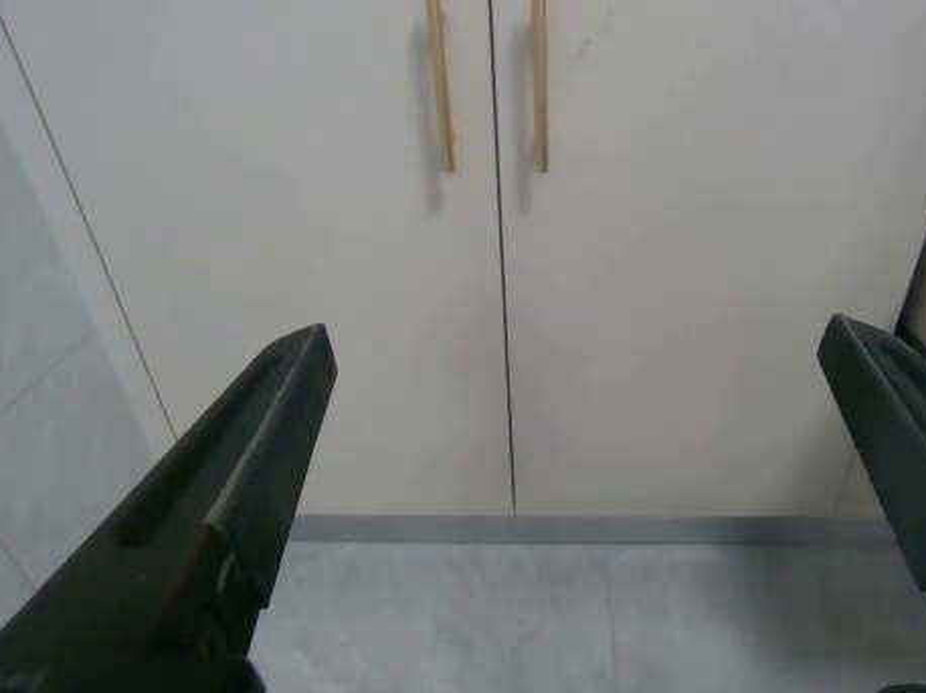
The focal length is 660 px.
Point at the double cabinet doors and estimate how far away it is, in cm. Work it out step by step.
Pixel: (494, 243)
Opposite edges: (102, 257), (914, 257)
Span in the image = 914 - 102 = 812 px
True span ≈ 80.6 cm
Depth = focal length · true span / span in the image = 660 · 80.6 / 812 = 65.5 cm
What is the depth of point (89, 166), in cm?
59.8
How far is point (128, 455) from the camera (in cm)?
74.8
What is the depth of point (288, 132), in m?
0.58
